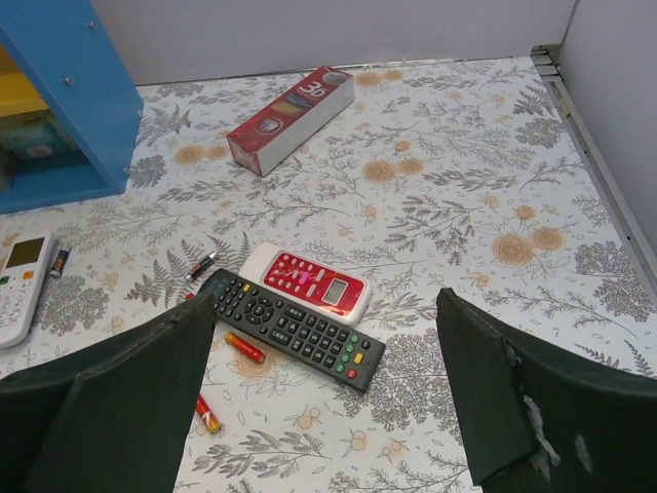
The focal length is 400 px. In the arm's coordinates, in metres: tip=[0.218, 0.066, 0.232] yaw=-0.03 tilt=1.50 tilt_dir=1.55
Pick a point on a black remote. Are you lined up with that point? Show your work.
Black remote: pixel (299, 331)
Going straight down, the gripper lands at: (353, 434)
Gap right in the picture ≈ -0.046 m
Gap up in the picture ≈ 0.083 m
Picture right, in the arm's axes = (cos(yaw), sin(yaw)) = (cos(-0.03), sin(-0.03)) = (1.000, -0.030)
Picture up, in the arm's axes = (-sin(yaw), cos(yaw)) = (0.030, 1.000)
Move = gap right × picture right + gap up × picture up = -0.046 × (1.000, -0.030) + 0.083 × (0.030, 1.000) = (-0.044, 0.084) m
Target = tip + move = (0.218, 0.066) + (-0.044, 0.084) = (0.174, 0.150) m
Length of the move = √((-0.044)² + 0.084²) = 0.095 m
Lined up (within 0.02 m)? 0.095 ≥ 0.02, so no
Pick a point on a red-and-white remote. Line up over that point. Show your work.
Red-and-white remote: pixel (309, 282)
Going straight down, the gripper lands at: (353, 434)
Gap right in the picture ≈ -0.039 m
Gap up in the picture ≈ 0.136 m
Picture right, in the arm's axes = (cos(yaw), sin(yaw)) = (cos(-0.03), sin(-0.03)) = (1.000, -0.030)
Picture up, in the arm's axes = (-sin(yaw), cos(yaw)) = (0.030, 1.000)
Move = gap right × picture right + gap up × picture up = -0.039 × (1.000, -0.030) + 0.136 × (0.030, 1.000) = (-0.035, 0.137) m
Target = tip + move = (0.218, 0.066) + (-0.035, 0.137) = (0.183, 0.203) m
Length of the move = √((-0.035)² + 0.137²) = 0.141 m
Lined up before the move (within 0.02 m)? 0.141 ≥ 0.02, so no
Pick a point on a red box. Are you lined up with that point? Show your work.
Red box: pixel (290, 117)
Going straight down, the gripper lands at: (353, 434)
Gap right in the picture ≈ -0.070 m
Gap up in the picture ≈ 0.370 m
Picture right, in the arm's axes = (cos(yaw), sin(yaw)) = (cos(-0.03), sin(-0.03)) = (1.000, -0.030)
Picture up, in the arm's axes = (-sin(yaw), cos(yaw)) = (0.030, 1.000)
Move = gap right × picture right + gap up × picture up = -0.070 × (1.000, -0.030) + 0.370 × (0.030, 1.000) = (-0.059, 0.372) m
Target = tip + move = (0.218, 0.066) + (-0.059, 0.372) = (0.159, 0.438) m
Length of the move = √((-0.059)² + 0.372²) = 0.377 m
Lined up (within 0.02 m)? 0.377 ≥ 0.02, so no
